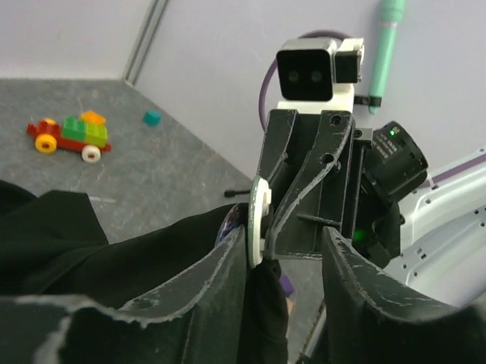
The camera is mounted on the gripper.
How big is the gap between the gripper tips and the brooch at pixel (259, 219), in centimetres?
2.6 centimetres
